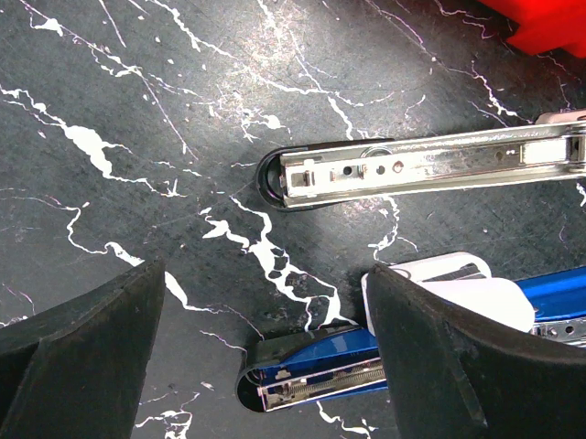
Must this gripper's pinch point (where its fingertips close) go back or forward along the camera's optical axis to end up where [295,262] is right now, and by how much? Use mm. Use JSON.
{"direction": "forward", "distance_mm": 49}

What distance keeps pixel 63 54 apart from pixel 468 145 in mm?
181

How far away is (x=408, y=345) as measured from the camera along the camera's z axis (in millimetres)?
107

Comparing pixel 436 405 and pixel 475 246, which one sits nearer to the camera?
pixel 436 405

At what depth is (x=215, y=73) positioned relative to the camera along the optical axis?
0.177m

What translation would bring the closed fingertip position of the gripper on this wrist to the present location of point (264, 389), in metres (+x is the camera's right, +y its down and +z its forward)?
(-0.002, 0.058, 0.029)

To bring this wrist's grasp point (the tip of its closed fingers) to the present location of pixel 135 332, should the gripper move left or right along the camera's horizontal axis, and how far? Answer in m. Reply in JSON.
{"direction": "left", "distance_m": 0.036}

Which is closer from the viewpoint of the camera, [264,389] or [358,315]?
[264,389]

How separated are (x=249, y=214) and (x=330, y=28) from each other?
0.092 m

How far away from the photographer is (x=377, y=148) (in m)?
0.166

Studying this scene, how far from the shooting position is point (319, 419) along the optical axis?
217mm

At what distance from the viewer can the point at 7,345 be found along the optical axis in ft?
0.220

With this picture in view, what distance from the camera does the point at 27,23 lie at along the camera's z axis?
0.538 feet

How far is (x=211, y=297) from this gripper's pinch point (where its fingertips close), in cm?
6.0

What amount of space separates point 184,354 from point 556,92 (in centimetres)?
22.5

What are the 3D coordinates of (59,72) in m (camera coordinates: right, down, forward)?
(-0.104, -0.065, 0.169)

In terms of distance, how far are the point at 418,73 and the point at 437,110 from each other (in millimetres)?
19

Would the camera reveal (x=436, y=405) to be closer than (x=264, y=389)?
Yes

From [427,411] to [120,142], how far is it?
0.528 ft

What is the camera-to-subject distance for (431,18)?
0.183 meters

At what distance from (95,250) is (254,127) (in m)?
0.096

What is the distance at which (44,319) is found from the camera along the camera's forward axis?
0.279ft

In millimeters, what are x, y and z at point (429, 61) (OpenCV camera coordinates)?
(63, -73, 187)

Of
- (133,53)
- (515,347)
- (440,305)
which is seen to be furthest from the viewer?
(133,53)

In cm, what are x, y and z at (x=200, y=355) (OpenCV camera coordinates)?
(-4.8, 7.1, 20.2)

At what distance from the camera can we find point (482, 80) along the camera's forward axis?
19.1 centimetres

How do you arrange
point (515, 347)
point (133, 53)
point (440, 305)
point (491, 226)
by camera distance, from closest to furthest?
point (515, 347) < point (440, 305) < point (133, 53) < point (491, 226)
